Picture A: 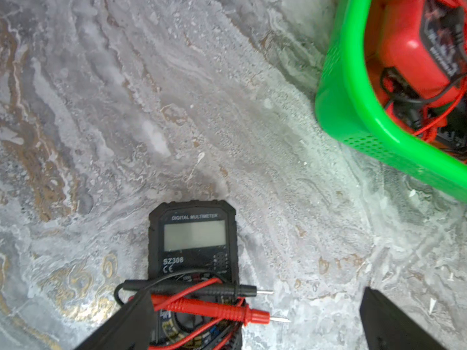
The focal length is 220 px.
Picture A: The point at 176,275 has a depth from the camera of 0.161 m.
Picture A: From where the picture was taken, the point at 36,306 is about 0.170 m away.
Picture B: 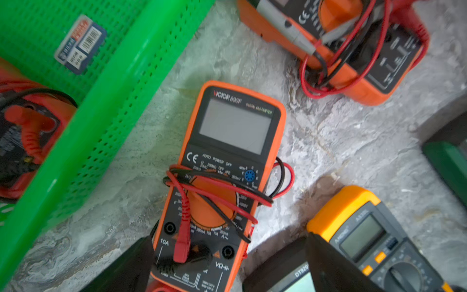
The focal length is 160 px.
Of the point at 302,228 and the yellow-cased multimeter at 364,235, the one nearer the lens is the yellow-cased multimeter at 364,235.
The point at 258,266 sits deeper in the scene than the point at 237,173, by 0.046 m.
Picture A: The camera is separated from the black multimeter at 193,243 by 0.169 m.
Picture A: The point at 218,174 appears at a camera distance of 0.207 m.
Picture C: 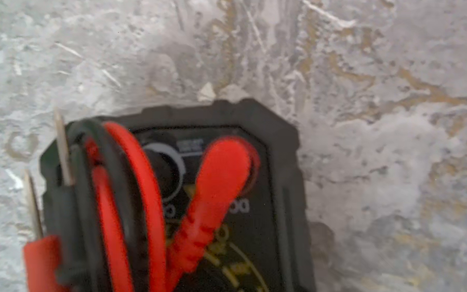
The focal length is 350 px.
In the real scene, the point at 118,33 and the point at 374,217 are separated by 0.106 m, point to point.
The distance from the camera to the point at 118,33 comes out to 0.125 m.
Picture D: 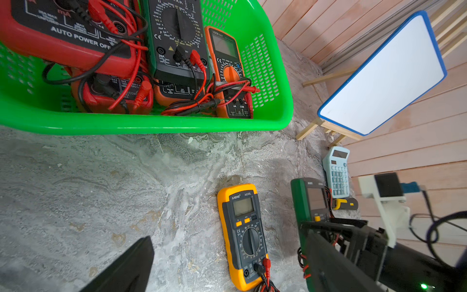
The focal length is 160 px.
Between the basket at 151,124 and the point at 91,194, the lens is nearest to the basket at 151,124.
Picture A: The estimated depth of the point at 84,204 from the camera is 0.182 m.
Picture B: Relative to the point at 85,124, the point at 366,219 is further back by 0.061 m.
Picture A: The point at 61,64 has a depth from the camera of 0.188 m.
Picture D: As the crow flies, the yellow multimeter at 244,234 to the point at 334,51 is 0.752 m.
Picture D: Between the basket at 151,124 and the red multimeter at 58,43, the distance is 0.081 m.
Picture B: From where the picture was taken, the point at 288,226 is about 0.178 m away.
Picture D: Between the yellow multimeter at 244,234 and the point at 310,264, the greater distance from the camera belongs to the yellow multimeter at 244,234.
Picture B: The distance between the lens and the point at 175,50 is 0.155 m.
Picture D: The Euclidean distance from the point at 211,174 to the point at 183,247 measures 0.106 m.
